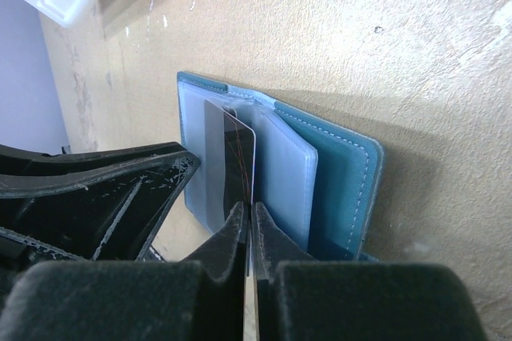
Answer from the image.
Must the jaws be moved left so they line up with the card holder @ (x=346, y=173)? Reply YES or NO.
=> NO.
